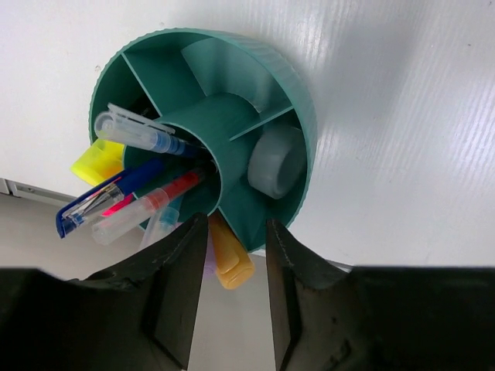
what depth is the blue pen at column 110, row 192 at 0.16m
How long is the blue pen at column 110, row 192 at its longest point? 0.07m
